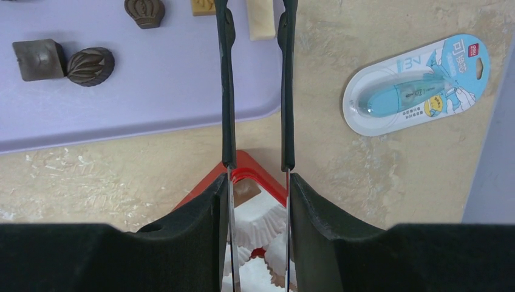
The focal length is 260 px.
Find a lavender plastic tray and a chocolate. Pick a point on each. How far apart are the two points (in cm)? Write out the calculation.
Lavender plastic tray: pixel (158, 95), depth ≈ 22.4 cm
Chocolate: pixel (92, 63), depth ≈ 19.7 cm
Offset across the image ≈ 4.4 cm
Depth offset = 22.4 − 19.7 = 2.7 cm
Total distance = √(offset across the image² + depth offset²) = √(4.4² + 2.7²) = 5.2 cm
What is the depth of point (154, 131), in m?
0.221
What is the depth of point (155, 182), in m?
0.246
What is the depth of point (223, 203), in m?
0.109
